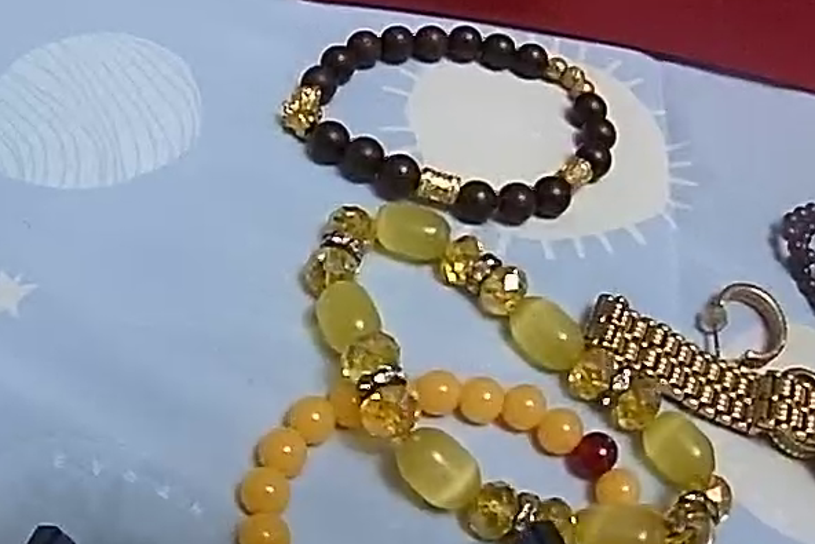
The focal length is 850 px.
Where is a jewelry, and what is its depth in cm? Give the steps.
Position in the image: (331, 143)
Edge pixels: (301, 76), (610, 162)
Apparent size = √((610 − 301)² + (162 − 76)²) = 321 px
True size ≈ 6.7 cm
Depth = focal length × true size ÷ apparent size = 850 × 6.7 ÷ 321 = 17.7 cm
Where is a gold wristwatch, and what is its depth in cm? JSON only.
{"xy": [789, 411], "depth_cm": 13.4}
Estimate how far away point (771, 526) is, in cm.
12.8
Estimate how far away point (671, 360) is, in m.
0.142
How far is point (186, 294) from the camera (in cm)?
14.6
